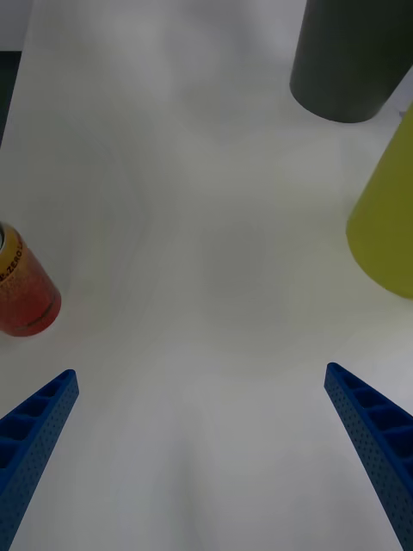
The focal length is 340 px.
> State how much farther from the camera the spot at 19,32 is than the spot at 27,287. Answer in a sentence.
Along the optical axis, the spot at 19,32 is offset behind the spot at 27,287 by 61.9 inches.
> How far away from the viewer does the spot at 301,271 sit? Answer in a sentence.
The spot at 301,271 lies at roughly 16.1 inches from the camera.
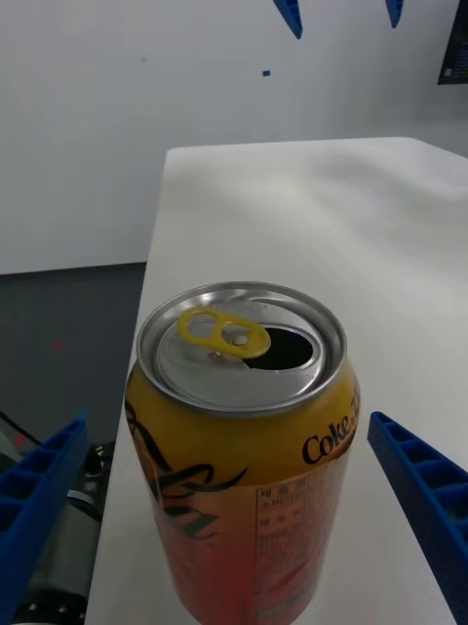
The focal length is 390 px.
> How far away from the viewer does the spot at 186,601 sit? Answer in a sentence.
The spot at 186,601 lies at roughly 5.7 inches from the camera.
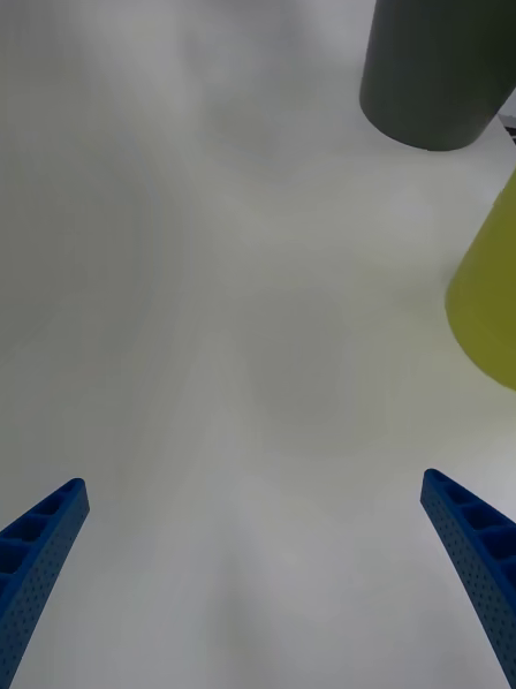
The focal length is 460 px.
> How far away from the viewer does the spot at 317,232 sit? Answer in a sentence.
The spot at 317,232 lies at roughly 18.4 inches from the camera.
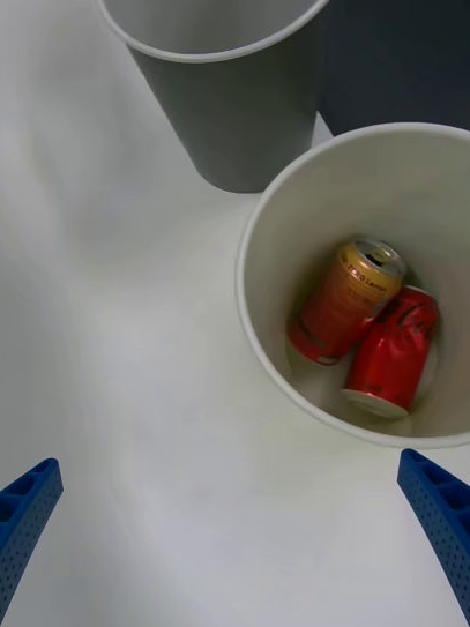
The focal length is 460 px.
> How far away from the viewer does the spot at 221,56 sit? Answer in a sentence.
The spot at 221,56 lies at roughly 13.9 inches from the camera.
